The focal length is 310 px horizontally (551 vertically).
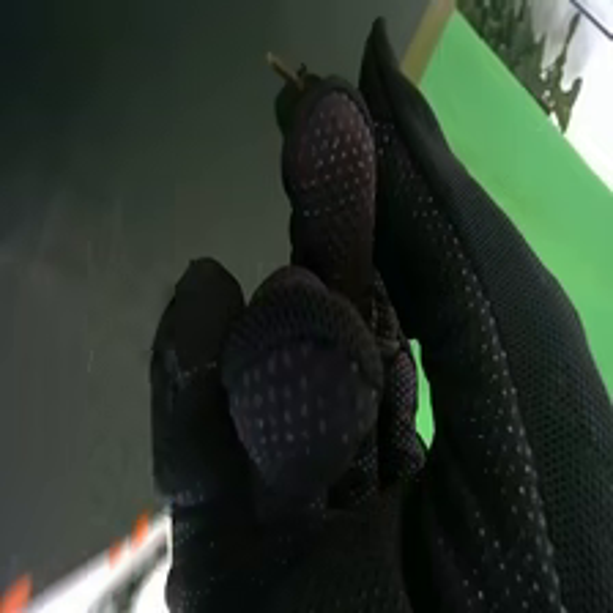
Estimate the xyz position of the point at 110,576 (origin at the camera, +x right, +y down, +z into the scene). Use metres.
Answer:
(-0.137, 0.106, 0.212)

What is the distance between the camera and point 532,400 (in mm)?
57

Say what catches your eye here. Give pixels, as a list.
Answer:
- slim stem (277, 67)

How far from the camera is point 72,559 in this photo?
0.574 feet

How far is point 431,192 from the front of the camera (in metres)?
0.068

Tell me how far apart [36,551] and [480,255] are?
205mm

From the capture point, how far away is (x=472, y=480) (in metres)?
0.058

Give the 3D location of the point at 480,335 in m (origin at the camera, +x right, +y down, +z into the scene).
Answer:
(0.033, 0.003, 0.060)

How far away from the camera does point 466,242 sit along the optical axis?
0.063m

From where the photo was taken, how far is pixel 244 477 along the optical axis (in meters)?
0.073

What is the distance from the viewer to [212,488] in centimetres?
7.2

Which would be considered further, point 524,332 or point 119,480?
point 119,480

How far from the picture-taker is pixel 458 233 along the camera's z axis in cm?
6.4

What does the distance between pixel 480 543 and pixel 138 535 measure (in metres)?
0.245

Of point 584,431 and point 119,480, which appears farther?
point 119,480
